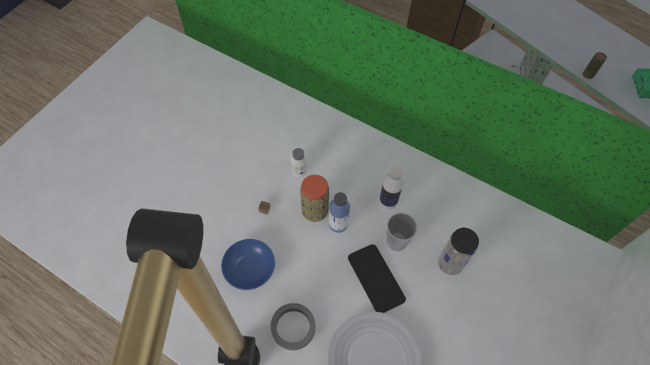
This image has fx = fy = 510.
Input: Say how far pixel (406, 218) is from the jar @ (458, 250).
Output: 16 centimetres
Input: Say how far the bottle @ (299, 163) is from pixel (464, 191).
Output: 44 centimetres
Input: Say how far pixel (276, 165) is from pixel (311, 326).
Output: 45 centimetres
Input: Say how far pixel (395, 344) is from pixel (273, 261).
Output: 34 centimetres
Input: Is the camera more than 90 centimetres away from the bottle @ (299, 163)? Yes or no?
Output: yes
